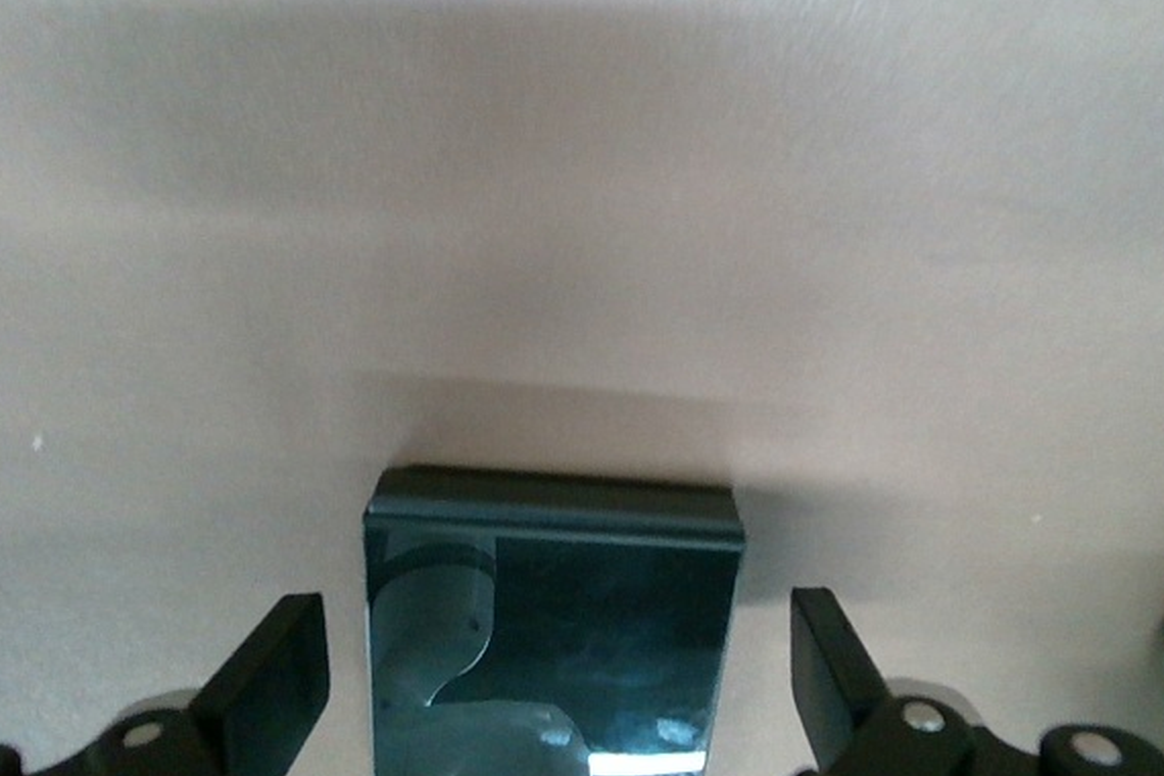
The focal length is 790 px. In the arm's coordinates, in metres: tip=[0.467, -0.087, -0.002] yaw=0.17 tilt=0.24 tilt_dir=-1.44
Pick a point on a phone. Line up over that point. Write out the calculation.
Phone: at (550, 644)
Going straight down, the gripper lands at: (559, 605)
Offset right in the image ~ 0.000 m
Offset up in the image ~ 0.004 m
Image right, in the arm's axes = (cos(yaw), sin(yaw)) = (cos(0.17), sin(0.17)) = (0.986, 0.169)
Image up, in the arm's axes = (-sin(yaw), cos(yaw)) = (-0.169, 0.986)
Move = offset right * image right + offset up * image up = 0.000 * (0.986, 0.169) + 0.004 * (-0.169, 0.986) = (-0.001, 0.004) m
Target = tip + move = (0.467, -0.087) + (-0.001, 0.004) = (0.466, -0.083) m
Length of the move = sqrt((-0.001)**2 + 0.004**2) = 0.004 m
Already lined up (within 0.02 m)? 0.004 < 0.02, so yes
